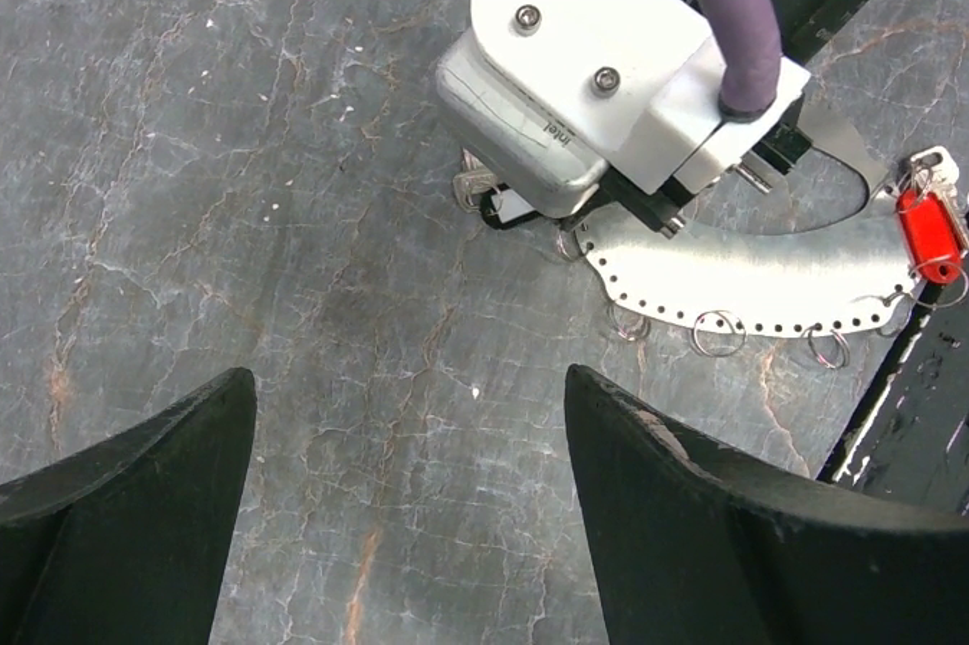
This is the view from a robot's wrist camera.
The tiny red key @ column 923, row 214 measures 2.2 cm across.
The distance between the camera and the silver key @ column 932, row 164 comes out to 30.4 cm.
From the viewpoint of this photo, the tiny red key @ column 923, row 214 is 29.9 cm away.
The longest side of the tiny red key @ column 923, row 214 is approximately 4.6 cm.
